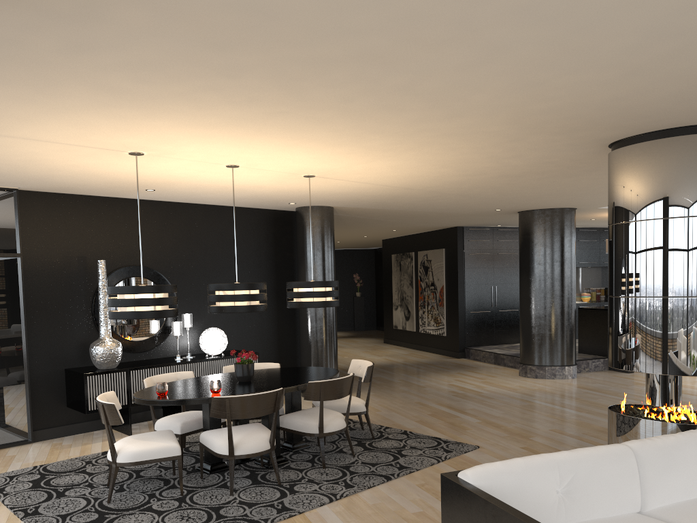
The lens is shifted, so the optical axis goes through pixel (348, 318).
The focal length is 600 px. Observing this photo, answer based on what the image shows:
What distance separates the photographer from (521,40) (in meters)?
2.72

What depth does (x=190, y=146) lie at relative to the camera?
15.2 feet

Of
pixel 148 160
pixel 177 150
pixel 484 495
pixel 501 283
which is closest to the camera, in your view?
pixel 484 495

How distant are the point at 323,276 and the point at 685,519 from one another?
243 inches

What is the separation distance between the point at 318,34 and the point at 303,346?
6.29 m

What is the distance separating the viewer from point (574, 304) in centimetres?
970

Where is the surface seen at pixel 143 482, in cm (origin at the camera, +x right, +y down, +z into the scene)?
(-174, 138, 509)

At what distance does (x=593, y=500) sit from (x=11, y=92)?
368cm

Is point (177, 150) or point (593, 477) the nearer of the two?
point (593, 477)

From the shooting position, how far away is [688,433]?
10.7ft

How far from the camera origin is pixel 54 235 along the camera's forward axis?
6.67 m

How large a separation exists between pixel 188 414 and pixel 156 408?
2061 mm

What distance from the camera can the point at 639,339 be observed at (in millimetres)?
4705

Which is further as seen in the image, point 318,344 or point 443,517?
point 318,344

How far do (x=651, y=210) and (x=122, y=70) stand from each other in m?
3.80

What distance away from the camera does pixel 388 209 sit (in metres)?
9.10

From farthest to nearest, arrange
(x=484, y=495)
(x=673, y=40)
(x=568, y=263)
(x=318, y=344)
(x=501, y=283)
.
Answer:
1. (x=501, y=283)
2. (x=568, y=263)
3. (x=318, y=344)
4. (x=673, y=40)
5. (x=484, y=495)

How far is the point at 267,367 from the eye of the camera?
6.52 m

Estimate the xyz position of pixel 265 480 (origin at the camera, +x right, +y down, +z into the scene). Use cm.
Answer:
(-70, 136, 505)

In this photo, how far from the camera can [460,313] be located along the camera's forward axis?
40.9 ft

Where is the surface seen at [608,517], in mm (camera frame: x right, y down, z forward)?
(1270, 968, 2938)

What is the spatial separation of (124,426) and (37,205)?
261 cm

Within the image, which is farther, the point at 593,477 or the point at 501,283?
the point at 501,283
